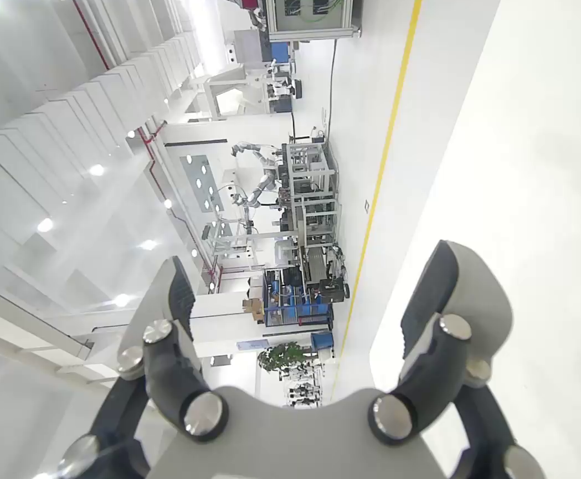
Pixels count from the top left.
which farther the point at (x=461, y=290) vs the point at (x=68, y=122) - the point at (x=68, y=122)
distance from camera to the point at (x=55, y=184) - 2.85 m
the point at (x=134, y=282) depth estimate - 5.38 m
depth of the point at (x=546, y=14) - 0.18 m
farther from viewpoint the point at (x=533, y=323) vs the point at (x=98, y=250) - the point at (x=98, y=250)
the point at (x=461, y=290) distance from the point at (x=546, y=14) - 0.26 m
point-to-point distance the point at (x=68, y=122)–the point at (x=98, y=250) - 2.44 m
